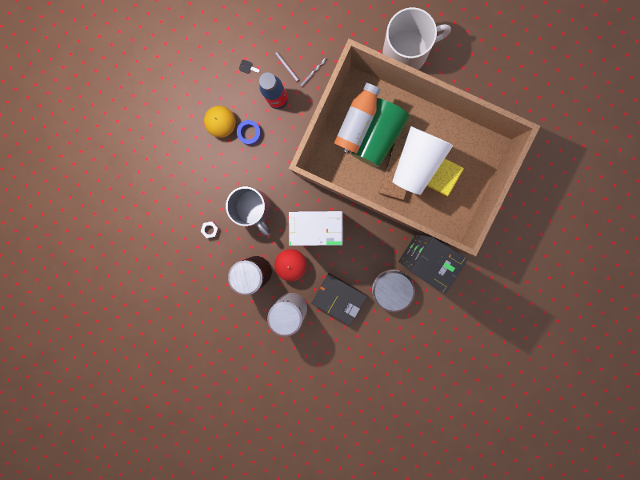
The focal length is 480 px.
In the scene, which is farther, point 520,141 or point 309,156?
point 309,156

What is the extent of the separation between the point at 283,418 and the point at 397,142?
2.066ft

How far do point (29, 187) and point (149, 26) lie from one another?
0.433 meters

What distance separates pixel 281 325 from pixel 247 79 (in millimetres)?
513

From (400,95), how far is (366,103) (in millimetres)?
144

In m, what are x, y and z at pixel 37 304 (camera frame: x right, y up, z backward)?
(-0.620, -0.141, -1.062)

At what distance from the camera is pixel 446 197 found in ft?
3.275

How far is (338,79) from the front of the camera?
91.4 cm

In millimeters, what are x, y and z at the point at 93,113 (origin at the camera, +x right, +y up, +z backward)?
(-486, 271, -1036)

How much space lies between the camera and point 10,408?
107.6cm

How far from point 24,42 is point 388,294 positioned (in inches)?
37.02

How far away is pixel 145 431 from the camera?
1.060 metres

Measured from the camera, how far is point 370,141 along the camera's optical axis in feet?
3.035

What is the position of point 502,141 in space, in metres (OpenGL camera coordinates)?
(0.371, 0.201, -0.987)

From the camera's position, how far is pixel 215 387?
104.7 centimetres

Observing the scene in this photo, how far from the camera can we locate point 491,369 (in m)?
1.011

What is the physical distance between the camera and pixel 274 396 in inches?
40.96

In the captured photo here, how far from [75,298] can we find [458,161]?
86.9 centimetres

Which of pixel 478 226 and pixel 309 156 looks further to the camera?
pixel 309 156

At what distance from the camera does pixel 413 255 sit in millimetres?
882

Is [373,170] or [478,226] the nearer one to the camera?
[478,226]
